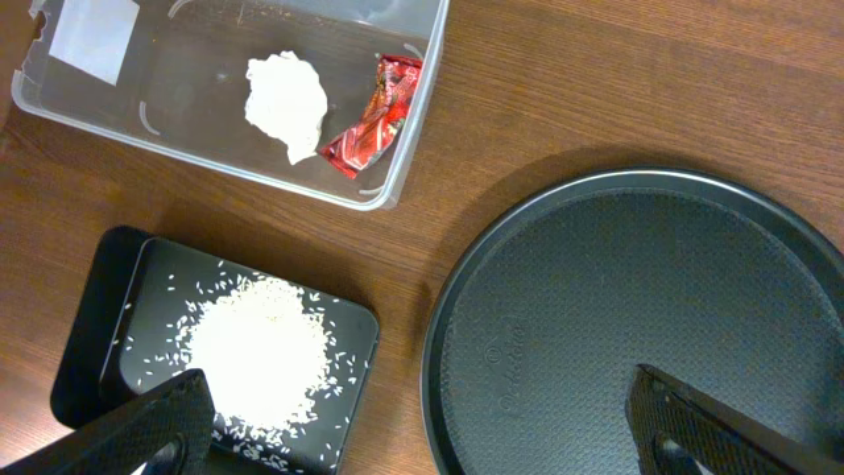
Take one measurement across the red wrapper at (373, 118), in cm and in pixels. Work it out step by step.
True span ≈ 11.8 cm
Opposite edges: (340, 170), (412, 58)
Span in pixels = sqrt((412 - 340)^2 + (170 - 58)^2) = 133 px
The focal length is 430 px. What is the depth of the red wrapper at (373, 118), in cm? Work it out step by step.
Distance from the camera = focal length * true span / span in pixels = 430 * 11.8 / 133 = 38.2 cm
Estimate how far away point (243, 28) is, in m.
0.428
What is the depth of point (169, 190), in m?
0.429
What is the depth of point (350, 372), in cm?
38.9
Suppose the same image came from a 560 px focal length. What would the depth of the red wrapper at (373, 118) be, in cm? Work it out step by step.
Distance from the camera = focal length * true span / span in pixels = 560 * 11.8 / 133 = 49.7 cm
